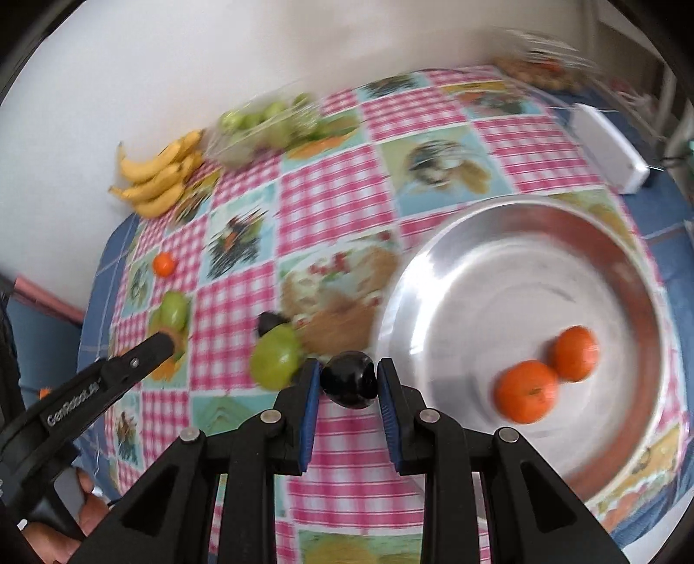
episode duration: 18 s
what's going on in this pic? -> A gripper is holding a dark, shiny round item over a pink checkered tablecloth, with bananas, green fruit and a metal bowl containing two orange fruits around it.
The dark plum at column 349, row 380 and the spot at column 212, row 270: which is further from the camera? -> The spot at column 212, row 270
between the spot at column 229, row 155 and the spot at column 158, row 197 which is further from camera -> The spot at column 158, row 197
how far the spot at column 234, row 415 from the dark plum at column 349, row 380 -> About 166 mm
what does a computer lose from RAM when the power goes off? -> It loses whatever was stored there, since ordinary RAM is volatile.
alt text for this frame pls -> A two-fingered gripper holds a dark round object above a table with fruit and a large metal bowl.
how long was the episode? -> The episode lasted 18 s.
